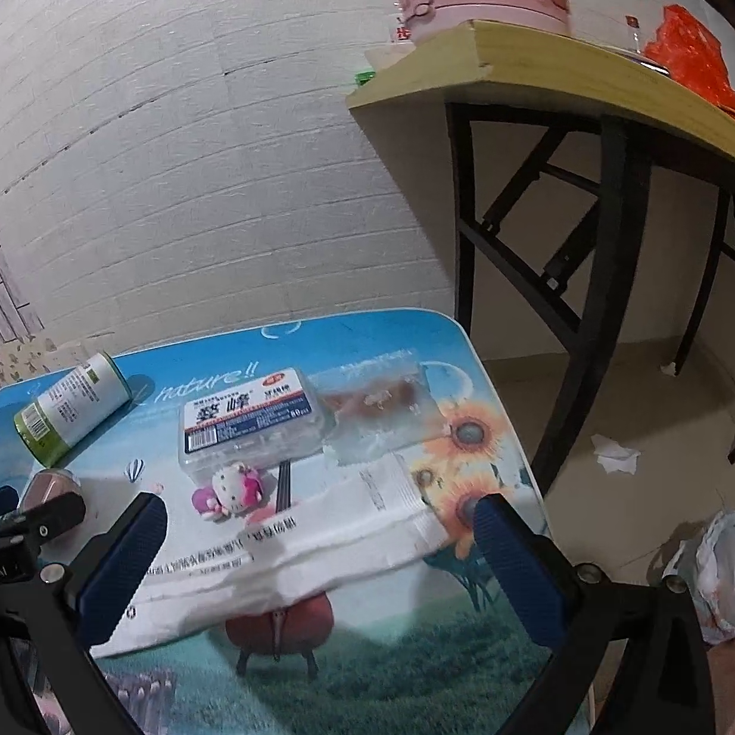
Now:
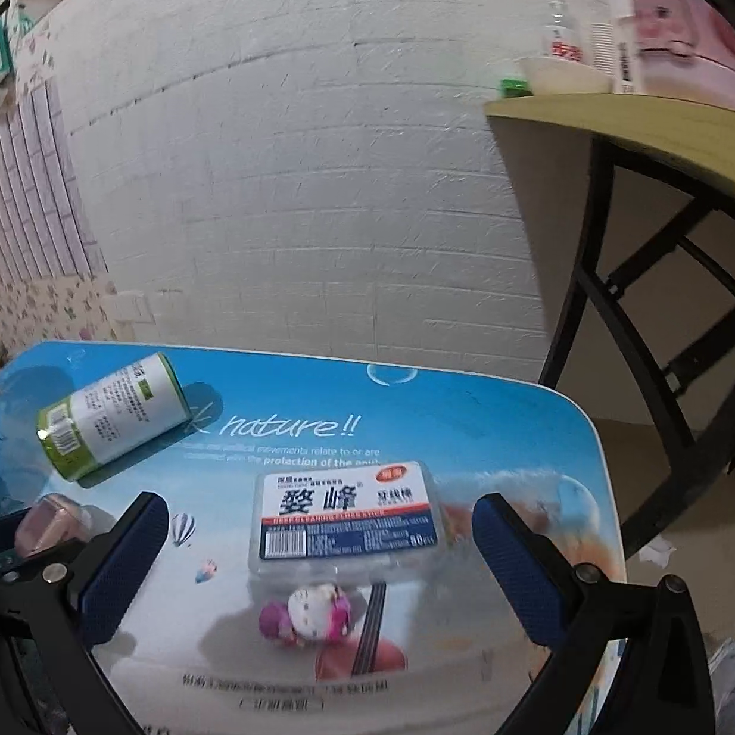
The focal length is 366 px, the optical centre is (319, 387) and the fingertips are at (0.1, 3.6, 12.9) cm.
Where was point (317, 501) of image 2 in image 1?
[222, 408]
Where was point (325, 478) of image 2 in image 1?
[226, 394]
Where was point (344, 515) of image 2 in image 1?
[241, 411]
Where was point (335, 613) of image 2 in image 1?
[247, 481]
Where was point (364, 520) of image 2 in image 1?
[256, 410]
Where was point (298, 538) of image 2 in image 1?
[210, 434]
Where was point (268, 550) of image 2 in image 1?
[190, 447]
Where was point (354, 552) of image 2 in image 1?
[251, 431]
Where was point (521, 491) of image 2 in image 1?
[384, 372]
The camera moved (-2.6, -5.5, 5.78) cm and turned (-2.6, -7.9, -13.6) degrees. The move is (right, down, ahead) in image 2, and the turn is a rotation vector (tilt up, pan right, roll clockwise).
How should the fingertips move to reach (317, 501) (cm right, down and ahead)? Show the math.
Match in image 1: (222, 408)
Lens distortion: small
Corrected for the turn = (222, 408) rotated by (2.6, 7.9, 13.6) degrees = (274, 374)
Disparity in y = 374 - 501 = -127 px
Pixels from centre = 374 - 387 = -13 px
Depth = (focal length × move down - pixels from centre × move ahead) / disparity = (366 × (-5.5) - (-13) × 5.78) / (-127) = (-2013 - (-75.14)) / (-127) = -1937.86 / (-127) = 15.3 cm
Right of the camera ≈ -0.1 cm
Down from the camera ≈ 4.9 cm
From the fingertips = (right, down, depth) - fingertips = (-0.1, 4.9, 15.3) - (0.1, 3.6, 12.9) = (-0.2, 1.3, 2.4) cm
Is that point where the fingertips would close? no
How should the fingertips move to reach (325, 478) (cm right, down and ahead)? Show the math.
Match in image 1: (226, 394)
Lens distortion: small
Corrected for the turn = (226, 394) rotated by (2.6, 7.9, 13.6) degrees = (281, 362)
Disparity in y = 362 - 478 = -116 px
Pixels from centre = 362 - 387 = -25 px
Depth = (focal length × move down - pixels from centre × move ahead) / disparity = (366 × (-5.5) - (-25) × 5.78) / (-116) = (-2013 - (-144.5)) / (-116) = -1868.5 / (-116) = 16.1 cm
Right of the camera = (x - centre x) × depth / focal length = (325 - 319) × 16.1 / 366 = 0.3 cm
Down from the camera = (y - centre y) × depth / focal length = (478 - 387) × 16.1 / 366 = 4.0 cm
From the fingertips = (right, down, depth) - fingertips = (0.3, 4.0, 16.1) - (0.1, 3.6, 12.9) = (0.2, 0.4, 3.2) cm
Is that point where the fingertips would close? no
